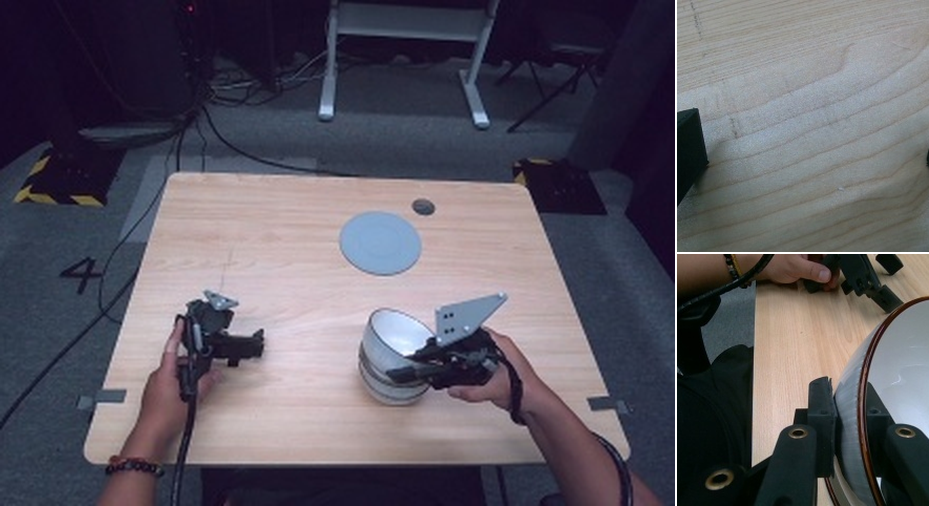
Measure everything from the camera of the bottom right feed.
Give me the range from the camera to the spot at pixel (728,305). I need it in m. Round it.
1.33 m
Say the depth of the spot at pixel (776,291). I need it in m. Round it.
0.38 m
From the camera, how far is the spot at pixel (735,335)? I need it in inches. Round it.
46 in
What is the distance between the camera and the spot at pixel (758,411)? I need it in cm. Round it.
25 cm
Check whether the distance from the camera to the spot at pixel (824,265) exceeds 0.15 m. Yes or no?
Yes
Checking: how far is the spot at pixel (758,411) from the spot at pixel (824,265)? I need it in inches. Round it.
8 in
